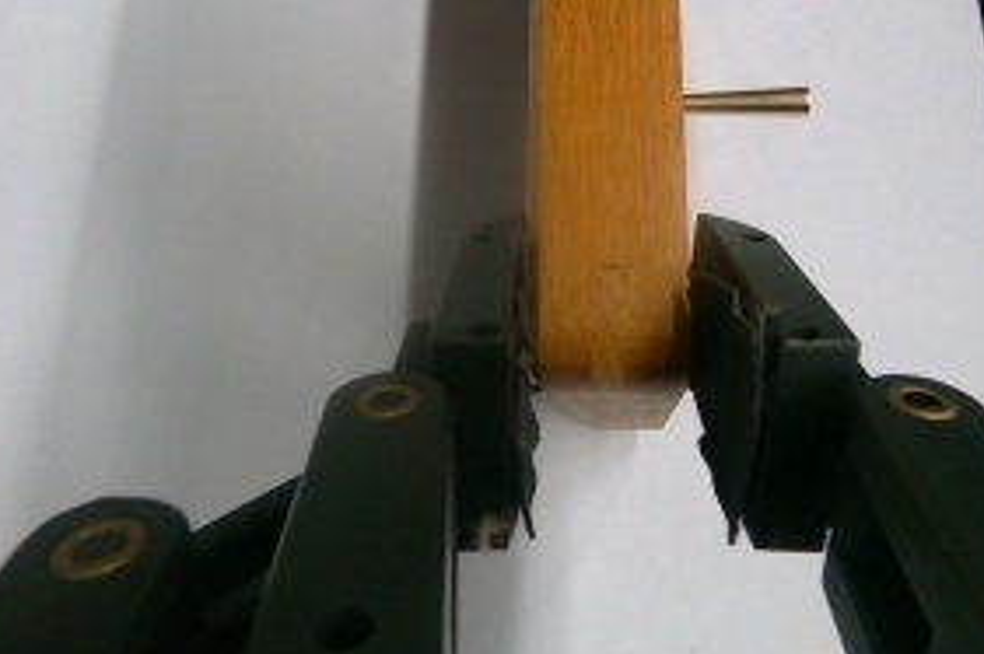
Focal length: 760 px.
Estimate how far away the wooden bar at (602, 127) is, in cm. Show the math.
True size ≈ 2.1 cm
Edge pixels: (530, 127), (681, 127)
Size in pixels = 681 − 530 = 151 px
Depth = focal length × true size ÷ size in pixels = 760 × 2.1 ÷ 151 = 10.6 cm
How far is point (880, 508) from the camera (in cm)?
6.3
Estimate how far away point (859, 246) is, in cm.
31.7
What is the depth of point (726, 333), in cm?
8.5
